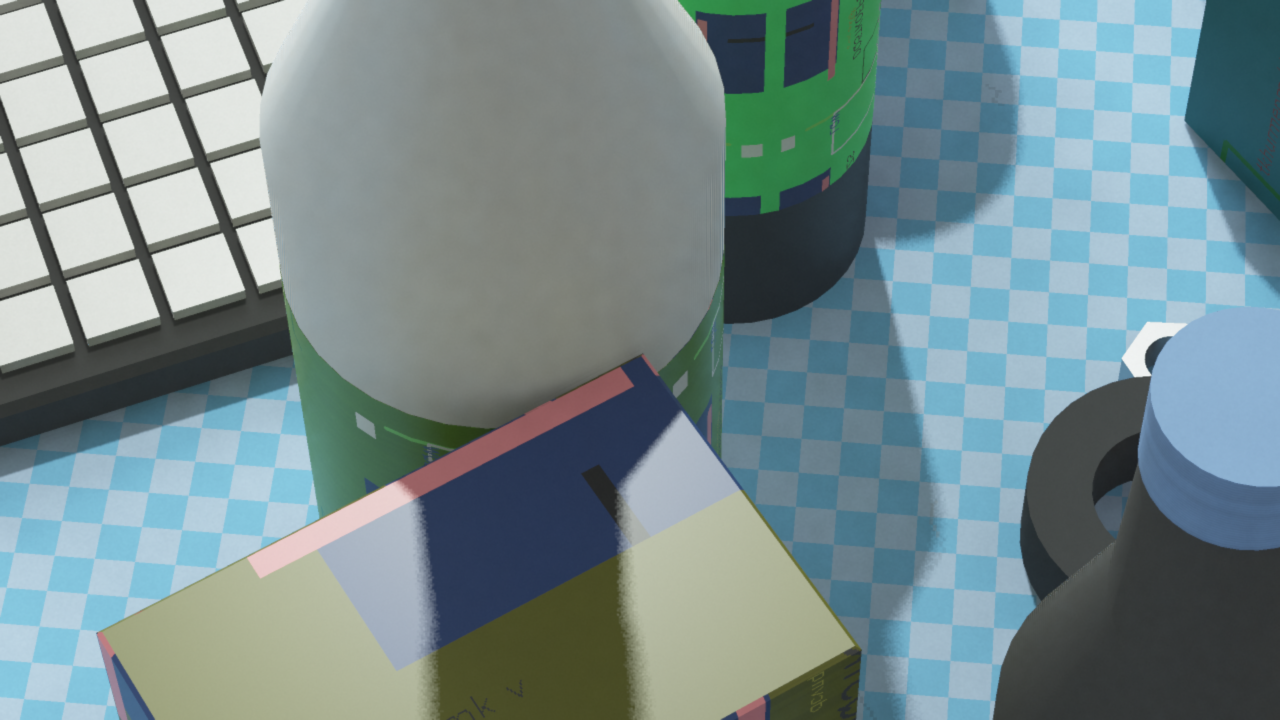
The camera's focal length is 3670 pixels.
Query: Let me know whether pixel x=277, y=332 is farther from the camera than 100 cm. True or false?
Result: False
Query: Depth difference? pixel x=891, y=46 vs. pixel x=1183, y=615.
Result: 30.6 cm
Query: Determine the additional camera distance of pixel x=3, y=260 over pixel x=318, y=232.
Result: 20.8 cm
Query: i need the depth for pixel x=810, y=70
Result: 73.2 cm
